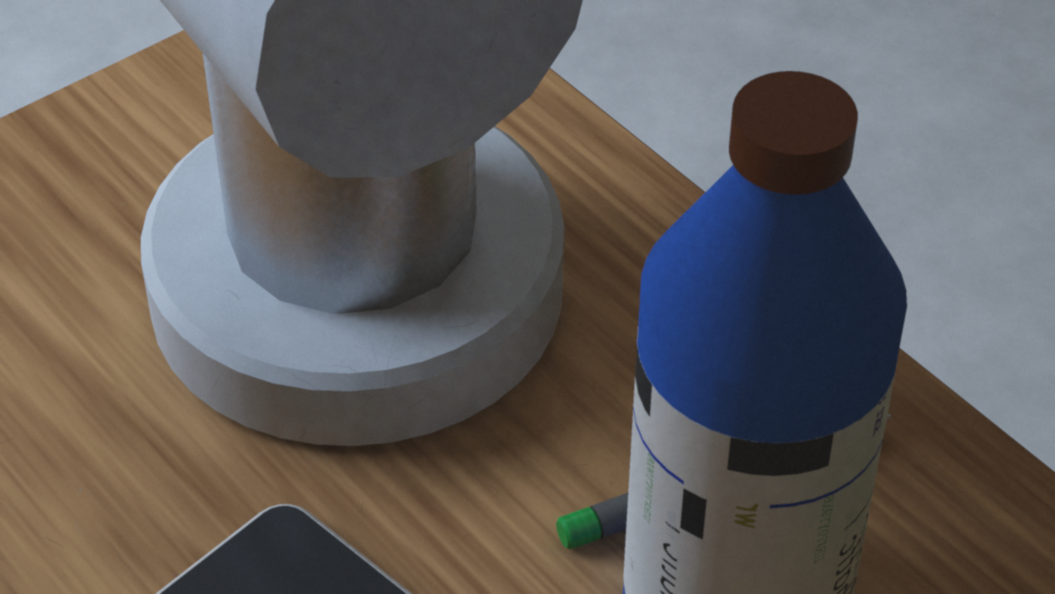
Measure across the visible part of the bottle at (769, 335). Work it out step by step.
Real size ≈ 6.7 cm
Edge pixels: (638, 328), (900, 343)
Apparent size = √((900 − 638)² + (343 − 328)²) = 262 px
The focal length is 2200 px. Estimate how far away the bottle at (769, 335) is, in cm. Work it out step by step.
Depth = focal length × real size ÷ apparent size = 2200 × 6.7 ÷ 262 = 56.3 cm
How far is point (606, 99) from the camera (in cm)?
176.5
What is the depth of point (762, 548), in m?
0.594
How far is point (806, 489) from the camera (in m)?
0.578
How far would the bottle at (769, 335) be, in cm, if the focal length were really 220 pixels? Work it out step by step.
Depth = focal length × real size ÷ apparent size = 220 × 6.7 ÷ 262 = 5.6 cm
